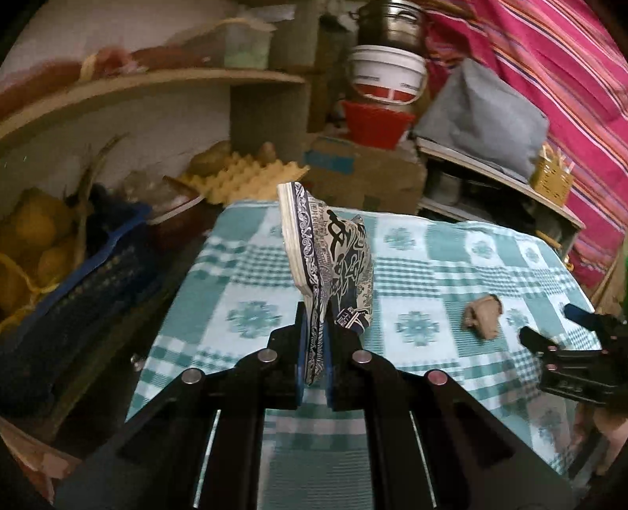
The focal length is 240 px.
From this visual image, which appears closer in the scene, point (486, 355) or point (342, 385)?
point (342, 385)

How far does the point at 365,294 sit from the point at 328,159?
576 millimetres

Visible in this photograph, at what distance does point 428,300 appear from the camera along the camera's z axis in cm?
24.9

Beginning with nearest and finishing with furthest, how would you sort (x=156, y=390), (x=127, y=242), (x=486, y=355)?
(x=156, y=390) < (x=486, y=355) < (x=127, y=242)

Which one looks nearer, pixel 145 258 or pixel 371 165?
pixel 145 258

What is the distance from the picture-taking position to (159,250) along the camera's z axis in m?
0.340

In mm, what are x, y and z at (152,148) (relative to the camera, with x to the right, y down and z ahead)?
(-376, -245, 437)

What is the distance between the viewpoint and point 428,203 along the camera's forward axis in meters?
0.784

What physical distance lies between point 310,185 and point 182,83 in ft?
1.631

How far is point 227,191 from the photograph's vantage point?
20.09 inches

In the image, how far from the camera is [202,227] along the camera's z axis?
42.9cm

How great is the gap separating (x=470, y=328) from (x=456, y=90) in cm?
85.2

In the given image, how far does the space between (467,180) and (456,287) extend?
0.718m

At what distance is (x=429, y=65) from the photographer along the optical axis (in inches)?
29.64

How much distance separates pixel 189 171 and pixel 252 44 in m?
0.358

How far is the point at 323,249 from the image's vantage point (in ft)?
0.388

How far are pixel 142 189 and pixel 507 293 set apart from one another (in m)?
0.590

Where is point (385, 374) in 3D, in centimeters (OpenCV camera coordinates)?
(2.1, 3.6, 6.6)

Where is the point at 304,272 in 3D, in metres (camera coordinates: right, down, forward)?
(-0.004, 0.007, 0.104)

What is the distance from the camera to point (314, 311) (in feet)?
0.347

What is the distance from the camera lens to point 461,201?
0.840 m

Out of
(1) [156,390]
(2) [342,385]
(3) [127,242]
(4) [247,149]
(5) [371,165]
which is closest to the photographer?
(2) [342,385]

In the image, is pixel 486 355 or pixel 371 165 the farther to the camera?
pixel 371 165
